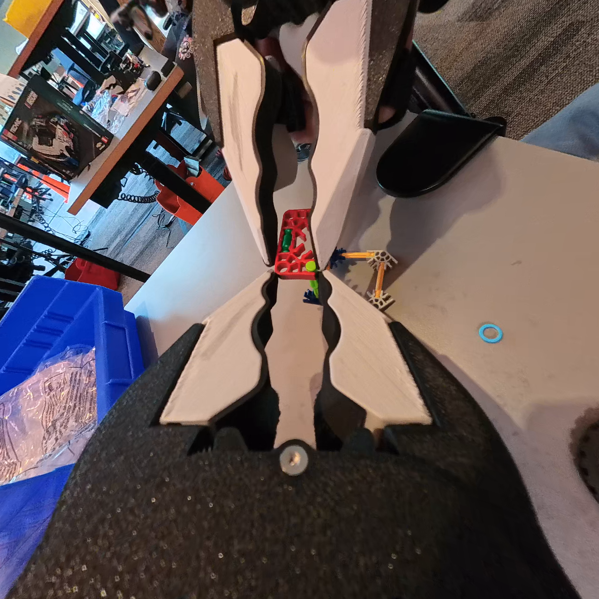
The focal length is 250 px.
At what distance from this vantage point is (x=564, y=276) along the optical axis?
0.122 m

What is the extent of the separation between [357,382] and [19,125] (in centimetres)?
167.7

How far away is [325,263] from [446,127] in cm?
14.3

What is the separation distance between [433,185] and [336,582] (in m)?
0.195

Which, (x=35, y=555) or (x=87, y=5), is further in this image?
(x=87, y=5)

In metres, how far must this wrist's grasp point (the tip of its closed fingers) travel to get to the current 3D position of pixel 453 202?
0.111

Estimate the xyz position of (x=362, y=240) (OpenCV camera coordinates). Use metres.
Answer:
(0.048, -0.044, 0.189)

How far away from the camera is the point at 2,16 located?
3655 mm

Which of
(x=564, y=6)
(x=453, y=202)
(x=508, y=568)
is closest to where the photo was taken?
(x=508, y=568)

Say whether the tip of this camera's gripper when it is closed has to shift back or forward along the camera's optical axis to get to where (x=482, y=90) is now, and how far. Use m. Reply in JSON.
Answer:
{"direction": "forward", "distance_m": 0.841}

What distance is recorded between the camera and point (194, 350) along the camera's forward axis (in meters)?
0.082

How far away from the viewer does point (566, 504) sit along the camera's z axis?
3.87 inches

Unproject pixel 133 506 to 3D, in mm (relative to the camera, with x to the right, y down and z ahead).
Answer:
(-30, 37, 45)

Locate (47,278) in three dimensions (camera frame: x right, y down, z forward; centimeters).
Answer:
(-26.7, -2.2, 26.6)

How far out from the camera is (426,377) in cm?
7.3

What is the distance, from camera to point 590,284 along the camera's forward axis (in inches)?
4.57

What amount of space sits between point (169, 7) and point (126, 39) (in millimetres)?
1258

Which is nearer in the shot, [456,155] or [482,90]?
[456,155]

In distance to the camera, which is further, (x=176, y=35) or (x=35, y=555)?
(x=176, y=35)

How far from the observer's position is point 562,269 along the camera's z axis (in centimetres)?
12.3

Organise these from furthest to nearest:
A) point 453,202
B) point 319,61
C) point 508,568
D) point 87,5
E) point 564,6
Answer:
point 87,5
point 564,6
point 453,202
point 319,61
point 508,568

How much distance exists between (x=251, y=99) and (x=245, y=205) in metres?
0.045

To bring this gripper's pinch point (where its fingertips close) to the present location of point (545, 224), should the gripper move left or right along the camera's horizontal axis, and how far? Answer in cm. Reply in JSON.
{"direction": "right", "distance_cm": 13.0}

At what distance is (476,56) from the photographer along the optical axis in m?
1.064

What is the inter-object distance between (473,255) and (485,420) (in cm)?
11.4

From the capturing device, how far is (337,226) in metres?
0.121

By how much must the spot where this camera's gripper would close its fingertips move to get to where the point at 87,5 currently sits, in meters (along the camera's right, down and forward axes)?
(-3.188, -4.395, 3.622)
